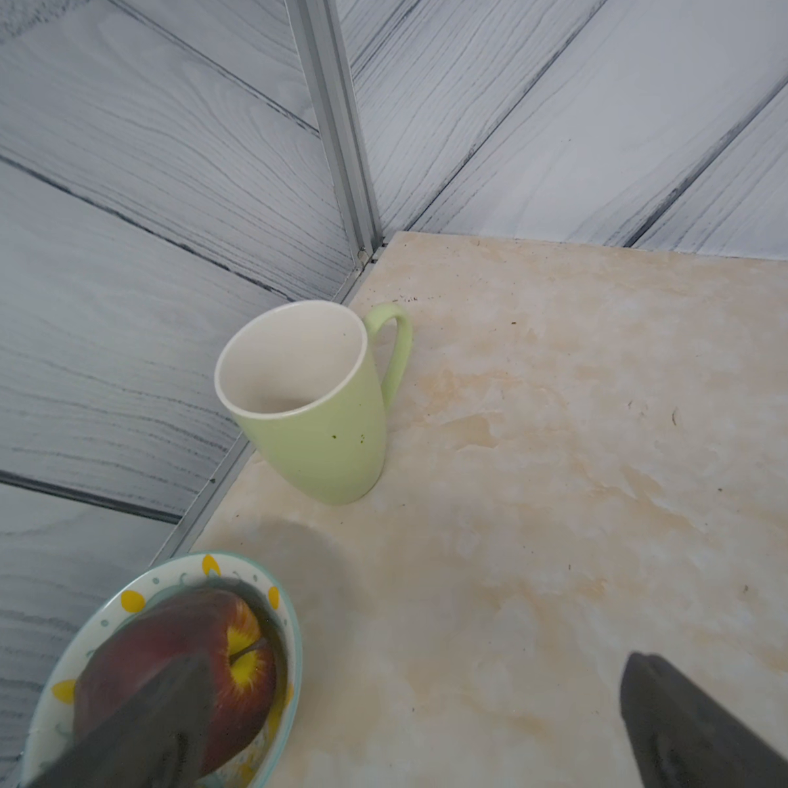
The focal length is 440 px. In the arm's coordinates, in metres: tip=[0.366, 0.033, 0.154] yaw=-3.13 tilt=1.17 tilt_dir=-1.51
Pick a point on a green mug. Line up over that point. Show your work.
Green mug: at (306, 351)
Where the gripper would land: (434, 731)
Offset right in the picture ≈ -0.060 m
Offset up in the picture ≈ 0.164 m
Picture right, in the arm's axes = (cos(yaw), sin(yaw)) = (cos(-3.13), sin(-3.13)) = (-1.000, -0.012)
Picture up, in the arm's axes = (-sin(yaw), cos(yaw)) = (0.012, -1.000)
Move = offset right · picture right + offset up · picture up = -0.060 · (-1.000, -0.012) + 0.164 · (0.012, -1.000) = (0.062, -0.163) m
New position = tip + move = (0.366, 0.033) + (0.062, -0.163) = (0.428, -0.130) m
Distance to move = √(0.062² + (-0.163)²) = 0.174 m
Lined up already (within 0.02 m)? 0.174 ≥ 0.02, so no
